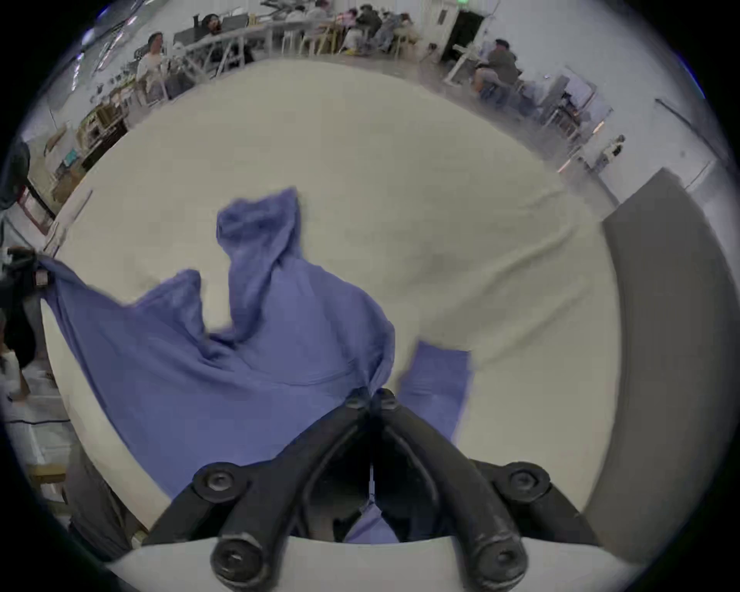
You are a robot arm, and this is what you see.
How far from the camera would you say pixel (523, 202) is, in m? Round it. Roughly 0.40 meters
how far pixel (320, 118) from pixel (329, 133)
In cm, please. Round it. Roughly 8 centimeters
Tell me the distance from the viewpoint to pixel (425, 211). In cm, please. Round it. Roughly 32 centimeters
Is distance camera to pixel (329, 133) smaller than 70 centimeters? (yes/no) Yes
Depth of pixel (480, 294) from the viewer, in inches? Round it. Roughly 12 inches
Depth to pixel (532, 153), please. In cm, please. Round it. Roughly 59 centimeters
